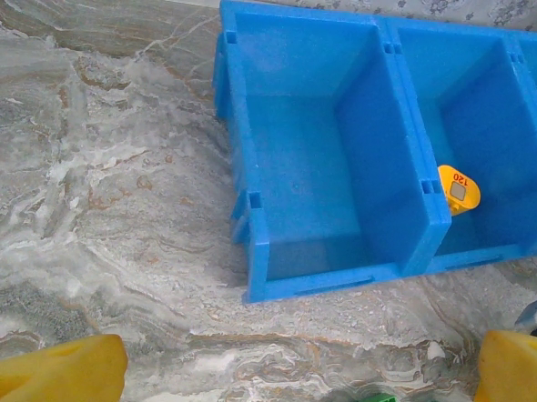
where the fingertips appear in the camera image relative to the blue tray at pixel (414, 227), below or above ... below
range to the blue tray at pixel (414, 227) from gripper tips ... 9 inches
